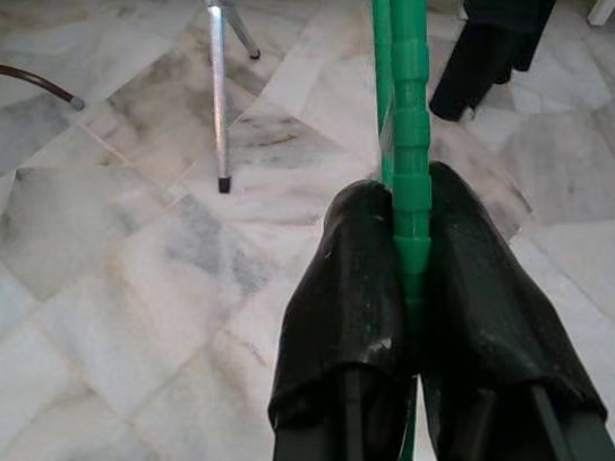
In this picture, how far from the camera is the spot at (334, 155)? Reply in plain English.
From the viewpoint of this photo, the spot at (334, 155) is 1029 mm away.
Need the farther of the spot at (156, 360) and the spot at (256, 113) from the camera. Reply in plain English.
Between the spot at (156, 360) and the spot at (256, 113), the object deeper in the scene is the spot at (256, 113).
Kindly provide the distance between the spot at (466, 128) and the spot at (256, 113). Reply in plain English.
From the spot at (466, 128) to the spot at (256, 113) it is 502 mm.
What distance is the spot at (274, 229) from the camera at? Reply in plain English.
Measured from the camera, the spot at (274, 229) is 921 mm away.
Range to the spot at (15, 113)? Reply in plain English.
The spot at (15, 113) has a depth from the camera of 1094 mm.
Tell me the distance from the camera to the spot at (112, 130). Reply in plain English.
From the viewpoint of this photo, the spot at (112, 130) is 1067 mm away.
